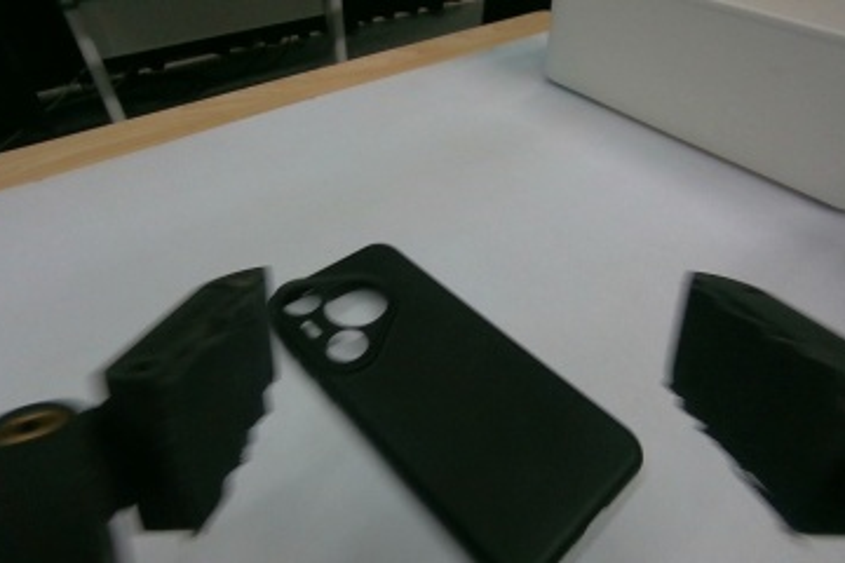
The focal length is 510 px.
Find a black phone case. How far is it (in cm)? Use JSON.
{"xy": [447, 397], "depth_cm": 20.4}
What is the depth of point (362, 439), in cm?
20.0
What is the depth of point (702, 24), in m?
0.320
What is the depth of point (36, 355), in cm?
22.6
